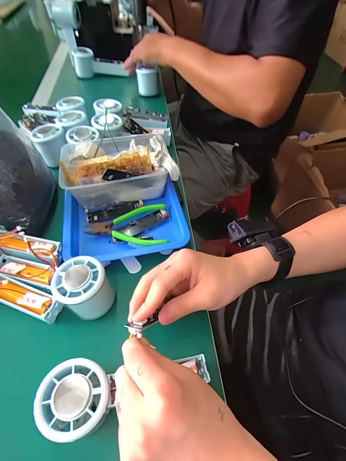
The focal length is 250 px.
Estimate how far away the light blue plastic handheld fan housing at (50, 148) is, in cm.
44.4
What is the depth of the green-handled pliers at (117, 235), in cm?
37.3
